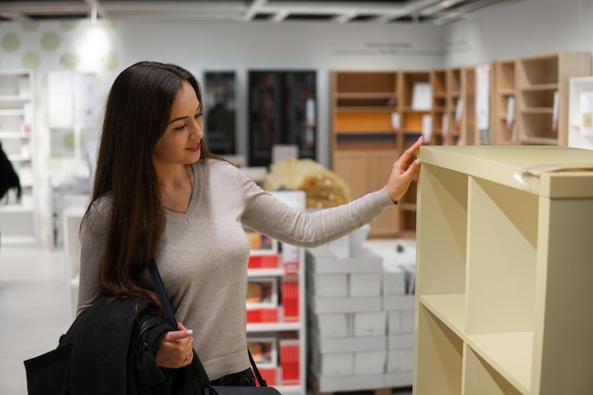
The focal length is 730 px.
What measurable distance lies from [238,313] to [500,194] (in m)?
0.75

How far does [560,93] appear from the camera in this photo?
6234mm

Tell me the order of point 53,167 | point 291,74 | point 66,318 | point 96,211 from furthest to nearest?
point 291,74, point 53,167, point 66,318, point 96,211

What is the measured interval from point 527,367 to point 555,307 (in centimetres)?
27

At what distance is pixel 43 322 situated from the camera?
385cm

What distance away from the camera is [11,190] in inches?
167

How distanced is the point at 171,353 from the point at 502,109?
7073mm

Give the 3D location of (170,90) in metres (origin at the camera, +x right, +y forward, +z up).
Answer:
(-0.32, 1.84, 0.27)

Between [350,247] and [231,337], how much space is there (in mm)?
2677

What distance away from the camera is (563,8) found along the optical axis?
6.30 metres

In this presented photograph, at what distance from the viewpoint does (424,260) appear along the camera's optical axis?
77.7 inches

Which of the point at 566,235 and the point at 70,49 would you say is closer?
the point at 566,235

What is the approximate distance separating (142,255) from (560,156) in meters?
1.00

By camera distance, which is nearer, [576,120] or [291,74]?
[576,120]

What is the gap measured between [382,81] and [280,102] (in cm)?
163

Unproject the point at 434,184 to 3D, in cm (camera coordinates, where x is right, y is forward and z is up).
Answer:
(37, 196, 4)

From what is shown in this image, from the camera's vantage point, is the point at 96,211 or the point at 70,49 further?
the point at 70,49

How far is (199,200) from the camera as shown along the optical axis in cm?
195

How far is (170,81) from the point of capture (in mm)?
1843

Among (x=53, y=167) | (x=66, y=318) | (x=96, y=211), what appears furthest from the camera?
(x=53, y=167)

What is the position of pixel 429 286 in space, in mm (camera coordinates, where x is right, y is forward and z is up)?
(362, 1996, -242)

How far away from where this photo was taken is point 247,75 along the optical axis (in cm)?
1016

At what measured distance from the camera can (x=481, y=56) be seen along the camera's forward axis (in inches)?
354
